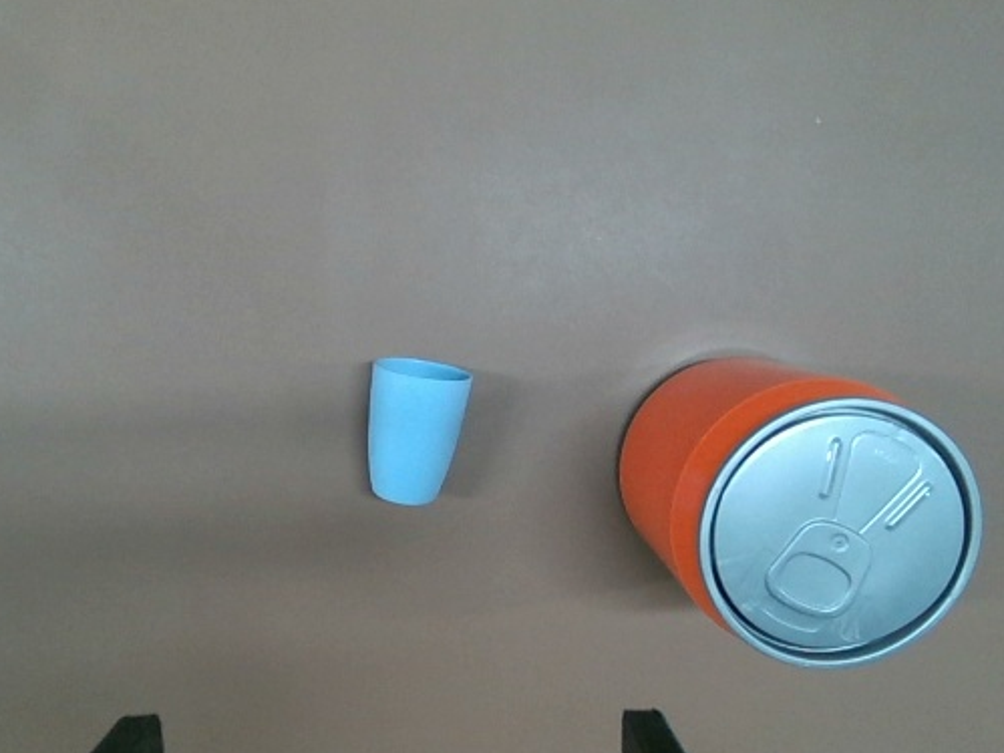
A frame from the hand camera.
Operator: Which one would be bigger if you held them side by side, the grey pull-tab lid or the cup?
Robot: the grey pull-tab lid
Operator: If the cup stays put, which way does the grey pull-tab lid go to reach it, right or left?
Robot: left
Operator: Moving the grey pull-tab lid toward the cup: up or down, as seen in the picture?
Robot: up
